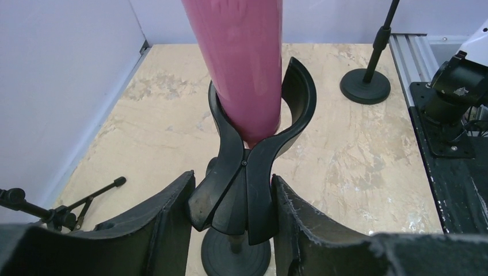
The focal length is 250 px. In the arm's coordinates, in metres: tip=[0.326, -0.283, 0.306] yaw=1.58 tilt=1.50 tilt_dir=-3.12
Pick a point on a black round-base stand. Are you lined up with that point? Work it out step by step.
Black round-base stand: pixel (231, 258)
Where the gripper would land if lowered straight down: (234, 180)
Error right in the image ~ -0.061 m
Error up in the image ~ 0.018 m, ignoring height (the point only appears below the landing spot because of the viewpoint)
Image right, in the arm's axes = (cos(yaw), sin(yaw)) = (cos(1.58), sin(1.58)) = (-0.009, 1.000)
Image up, in the arm's axes = (-sin(yaw), cos(yaw)) = (-1.000, -0.009)
Move = error right * image right + error up * image up = -0.061 * (-0.009, 1.000) + 0.018 * (-1.000, -0.009) = (-0.017, -0.061) m
Target = tip + move = (0.326, -0.283) + (-0.017, -0.061) = (0.309, -0.344) m
Distance to move = sqrt((-0.017)**2 + (-0.061)**2) = 0.063 m
Lined up (within 0.02 m)? 0.063 >= 0.02, so no
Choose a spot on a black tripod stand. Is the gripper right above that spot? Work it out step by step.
Black tripod stand: pixel (58, 218)
Where the gripper would land if lowered straight down: (234, 180)
Error right in the image ~ -0.340 m
Error up in the image ~ 0.076 m, ignoring height (the point only appears below the landing spot because of the viewpoint)
Image right, in the arm's axes = (cos(yaw), sin(yaw)) = (cos(1.58), sin(1.58)) = (-0.009, 1.000)
Image up, in the arm's axes = (-sin(yaw), cos(yaw)) = (-1.000, -0.009)
Move = error right * image right + error up * image up = -0.340 * (-0.009, 1.000) + 0.076 * (-1.000, -0.009) = (-0.073, -0.341) m
Target = tip + move = (0.326, -0.283) + (-0.073, -0.341) = (0.253, -0.624) m
Distance to move = sqrt((-0.073)**2 + (-0.341)**2) = 0.349 m
Lined up (within 0.02 m)? 0.349 >= 0.02, so no
